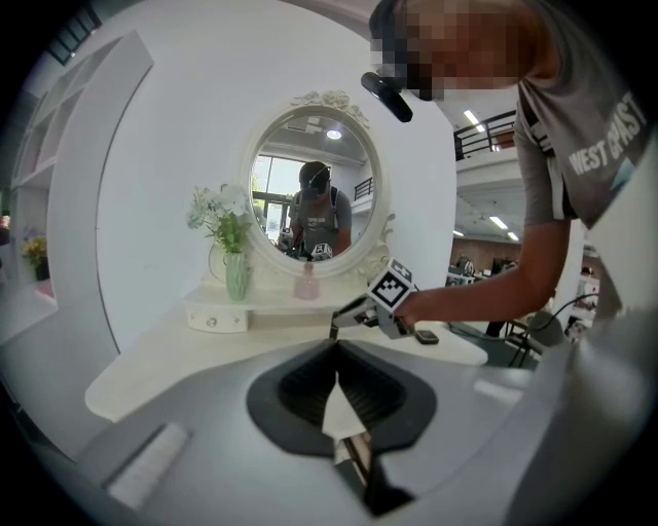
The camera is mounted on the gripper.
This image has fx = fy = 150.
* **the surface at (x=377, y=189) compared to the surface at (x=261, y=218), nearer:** The surface at (x=261, y=218).
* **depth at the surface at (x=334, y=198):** 553 mm.
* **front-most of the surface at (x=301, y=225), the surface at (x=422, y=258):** The surface at (x=301, y=225).
